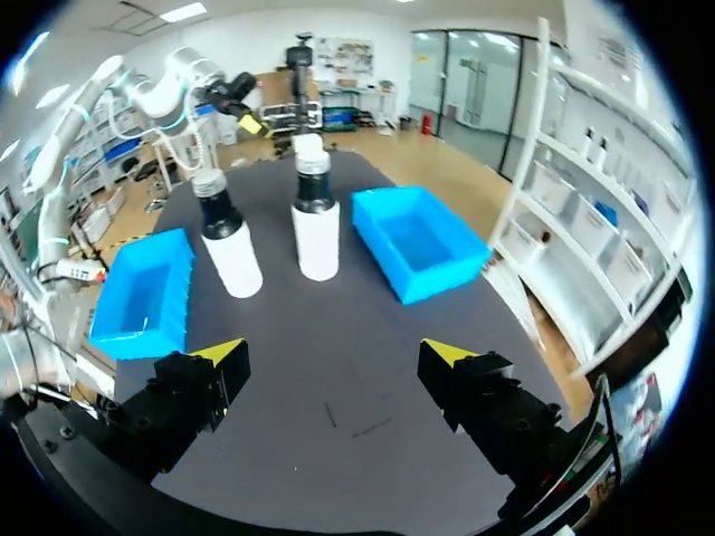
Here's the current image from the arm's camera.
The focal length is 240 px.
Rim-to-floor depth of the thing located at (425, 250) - 6.8 cm
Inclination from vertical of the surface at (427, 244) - 88 deg
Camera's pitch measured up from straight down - 43 deg
